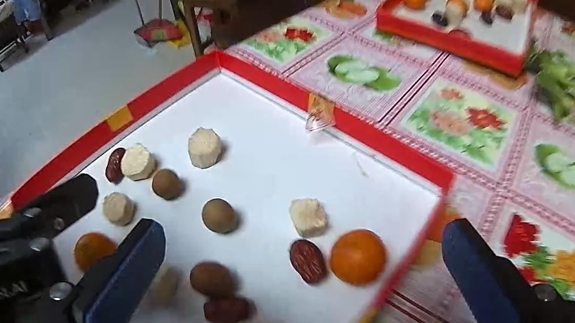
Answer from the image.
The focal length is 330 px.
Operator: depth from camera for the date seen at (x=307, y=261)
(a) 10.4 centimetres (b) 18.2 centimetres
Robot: b
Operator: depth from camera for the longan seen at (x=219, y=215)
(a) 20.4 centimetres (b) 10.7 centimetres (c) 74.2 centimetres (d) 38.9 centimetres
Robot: a
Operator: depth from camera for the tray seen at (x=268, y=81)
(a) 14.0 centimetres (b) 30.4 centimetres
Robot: b
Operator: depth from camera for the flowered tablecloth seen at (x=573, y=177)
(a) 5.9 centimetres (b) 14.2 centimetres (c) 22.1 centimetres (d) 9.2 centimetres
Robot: c
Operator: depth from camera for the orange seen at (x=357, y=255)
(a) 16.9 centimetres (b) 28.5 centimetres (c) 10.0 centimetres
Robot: a
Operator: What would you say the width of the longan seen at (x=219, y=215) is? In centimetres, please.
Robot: 2.7 centimetres
